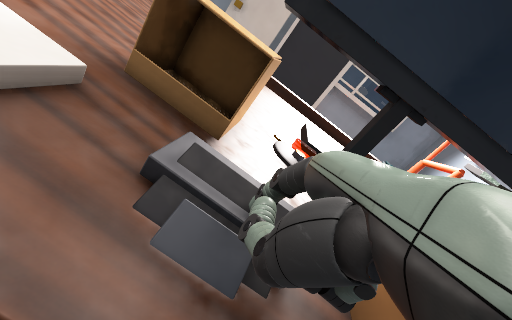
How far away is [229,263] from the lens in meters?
0.200

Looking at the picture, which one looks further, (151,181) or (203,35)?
(203,35)

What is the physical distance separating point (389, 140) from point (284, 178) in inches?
128.06

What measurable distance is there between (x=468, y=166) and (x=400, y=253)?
2.243m

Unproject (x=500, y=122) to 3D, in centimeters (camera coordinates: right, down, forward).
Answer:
(63.4, -9.7, 61.8)

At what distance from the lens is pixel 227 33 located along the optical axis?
0.460 m

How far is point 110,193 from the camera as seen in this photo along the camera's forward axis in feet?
0.631

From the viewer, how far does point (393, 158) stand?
3049mm

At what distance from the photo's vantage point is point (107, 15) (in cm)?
52.5

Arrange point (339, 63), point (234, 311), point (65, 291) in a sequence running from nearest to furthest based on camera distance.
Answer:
point (65, 291), point (234, 311), point (339, 63)

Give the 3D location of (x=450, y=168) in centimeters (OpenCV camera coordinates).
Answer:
(154.7, 6.8, 189.6)

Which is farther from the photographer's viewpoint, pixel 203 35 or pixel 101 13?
pixel 101 13

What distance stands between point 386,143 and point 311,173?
329.0 cm

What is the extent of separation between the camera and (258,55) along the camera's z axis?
46.5 centimetres

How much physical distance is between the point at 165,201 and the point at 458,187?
200 millimetres

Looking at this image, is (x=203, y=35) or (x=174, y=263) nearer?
(x=174, y=263)

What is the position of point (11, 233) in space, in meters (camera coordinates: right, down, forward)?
(-0.138, 0.041, 0.135)

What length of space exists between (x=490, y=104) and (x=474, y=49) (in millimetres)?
148

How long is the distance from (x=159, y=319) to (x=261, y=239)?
0.084 m

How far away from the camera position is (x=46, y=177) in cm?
17.1

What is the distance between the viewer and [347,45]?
2.044 ft

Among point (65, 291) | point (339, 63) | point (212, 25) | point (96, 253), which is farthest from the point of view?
point (339, 63)

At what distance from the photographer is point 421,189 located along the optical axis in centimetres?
7.2
